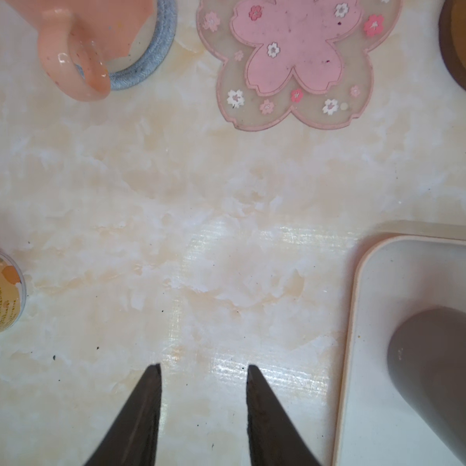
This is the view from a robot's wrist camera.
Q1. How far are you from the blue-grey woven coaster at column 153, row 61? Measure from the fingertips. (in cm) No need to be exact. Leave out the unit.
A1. 22

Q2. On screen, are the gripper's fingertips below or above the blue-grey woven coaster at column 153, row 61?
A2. below

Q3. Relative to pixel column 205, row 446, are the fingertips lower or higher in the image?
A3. higher

